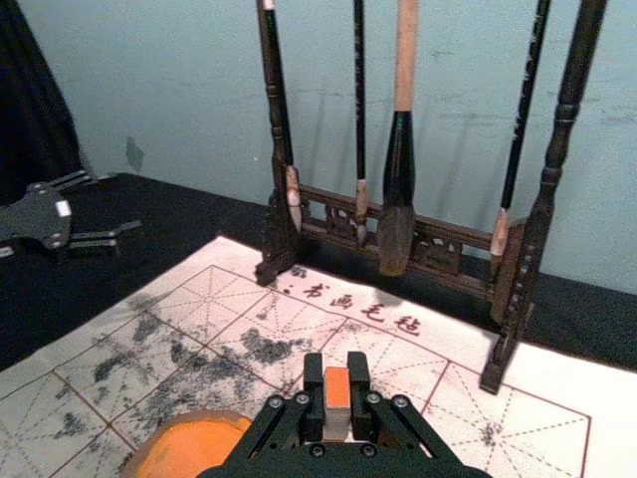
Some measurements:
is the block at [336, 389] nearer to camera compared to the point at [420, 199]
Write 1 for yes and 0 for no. 1
